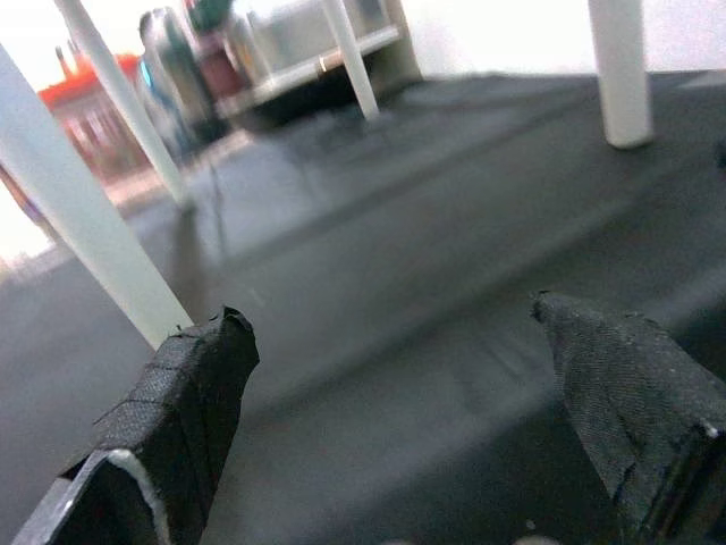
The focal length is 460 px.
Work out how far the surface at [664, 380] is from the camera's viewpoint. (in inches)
Roughly 2.6 inches.
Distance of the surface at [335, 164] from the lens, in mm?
571 millimetres from the camera.
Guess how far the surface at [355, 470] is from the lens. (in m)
Roughly 0.198 metres.
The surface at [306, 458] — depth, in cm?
I'd estimate 21.1 centimetres.
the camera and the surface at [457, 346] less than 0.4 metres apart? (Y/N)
Y
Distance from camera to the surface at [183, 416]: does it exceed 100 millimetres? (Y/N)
N
